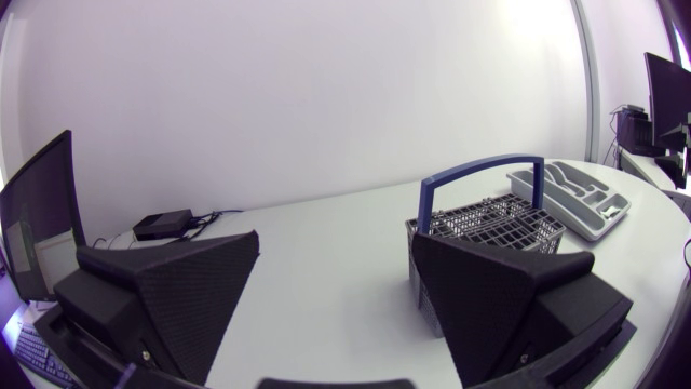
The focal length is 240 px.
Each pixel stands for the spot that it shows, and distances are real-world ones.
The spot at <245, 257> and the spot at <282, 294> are 0.376 m apart.
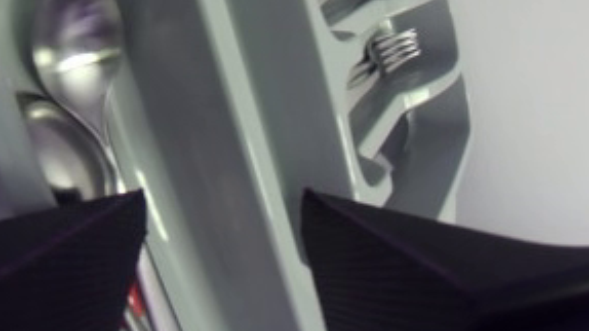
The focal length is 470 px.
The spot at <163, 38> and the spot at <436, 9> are 0.283 m apart.
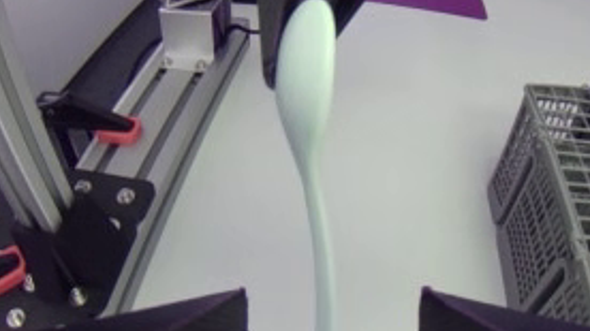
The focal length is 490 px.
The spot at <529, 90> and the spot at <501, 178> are 0.083 m apart.
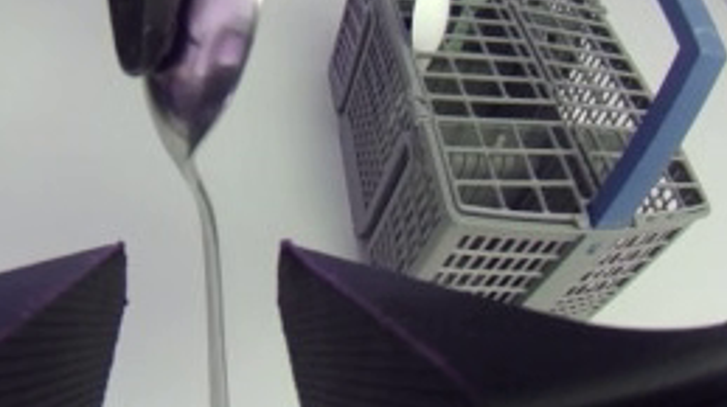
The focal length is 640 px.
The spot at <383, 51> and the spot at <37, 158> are 0.209 m apart.
